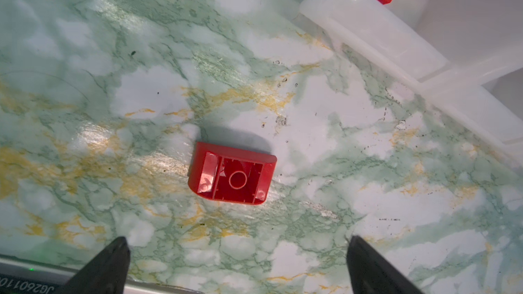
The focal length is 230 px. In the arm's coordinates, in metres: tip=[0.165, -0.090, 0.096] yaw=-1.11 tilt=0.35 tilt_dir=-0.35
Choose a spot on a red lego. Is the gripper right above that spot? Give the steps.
Red lego: at (230, 174)
Spot straight below the gripper: (207, 171)
Error right in the picture ≈ 0.015 m
Error up in the picture ≈ -0.003 m
Picture right, in the arm's axes = (cos(yaw), sin(yaw)) = (cos(-1.11), sin(-1.11)) = (0.445, -0.896)
Picture up, in the arm's axes = (-sin(yaw), cos(yaw)) = (0.896, 0.445)
Move = error right × picture right + error up × picture up = 0.015 × (0.445, -0.896) + (-0.003) × (0.896, 0.445) = (0.004, -0.015) m
New position = tip + move = (0.165, -0.090) + (0.004, -0.015) = (0.169, -0.105) m
Length of the move = √(0.004² + (-0.015)²) = 0.016 m
Lined up (within 0.02 m)? 0.016 < 0.02, so yes
